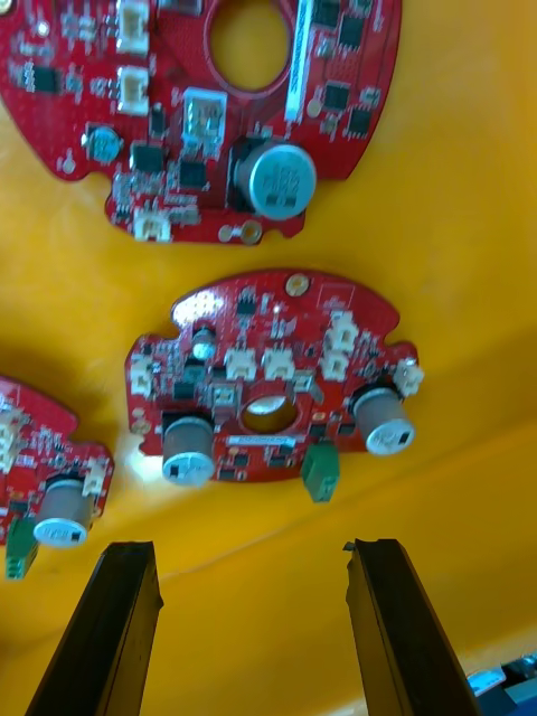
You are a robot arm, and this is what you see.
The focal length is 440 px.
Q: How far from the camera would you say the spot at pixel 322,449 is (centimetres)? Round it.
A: 16 cm.
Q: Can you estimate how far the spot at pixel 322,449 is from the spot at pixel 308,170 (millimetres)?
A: 98 mm.
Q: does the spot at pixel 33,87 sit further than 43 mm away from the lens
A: Yep.
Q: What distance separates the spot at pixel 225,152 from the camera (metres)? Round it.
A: 0.11 m.
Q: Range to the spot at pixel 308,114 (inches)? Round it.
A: 4 in.
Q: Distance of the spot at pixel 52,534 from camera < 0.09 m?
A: Nope.
